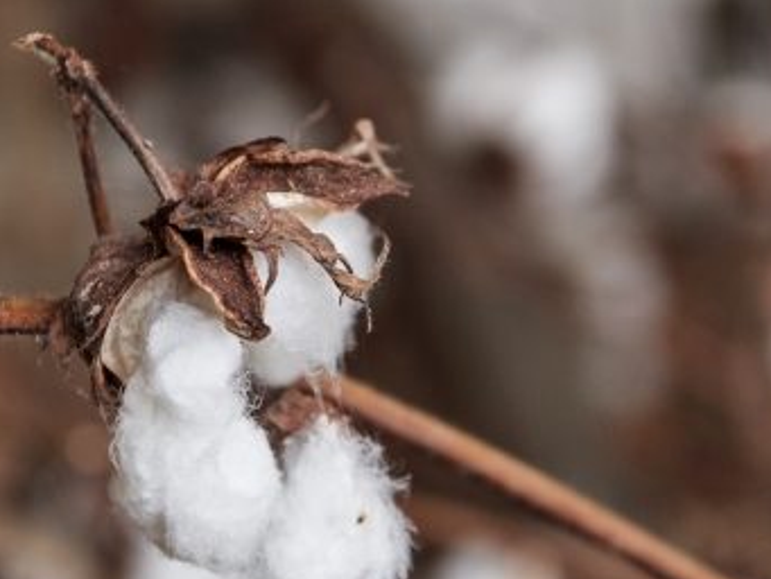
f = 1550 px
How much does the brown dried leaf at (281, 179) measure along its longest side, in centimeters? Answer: Approximately 3.1cm.
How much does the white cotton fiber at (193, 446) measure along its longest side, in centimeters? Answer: Approximately 3.8cm.
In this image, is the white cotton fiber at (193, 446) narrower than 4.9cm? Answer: Yes.
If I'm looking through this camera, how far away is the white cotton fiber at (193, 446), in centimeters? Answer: I'd estimate 21.4cm.
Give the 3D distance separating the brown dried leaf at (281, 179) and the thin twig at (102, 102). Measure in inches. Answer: Looks like 1.0in.
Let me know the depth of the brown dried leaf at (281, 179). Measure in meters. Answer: Roughly 0.212m from the viewpoint.
